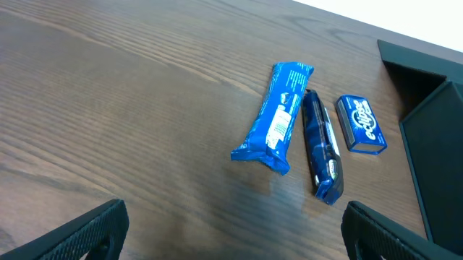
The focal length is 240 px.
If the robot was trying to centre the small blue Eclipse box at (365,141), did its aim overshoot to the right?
no
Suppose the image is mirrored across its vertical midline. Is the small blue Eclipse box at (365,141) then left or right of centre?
left
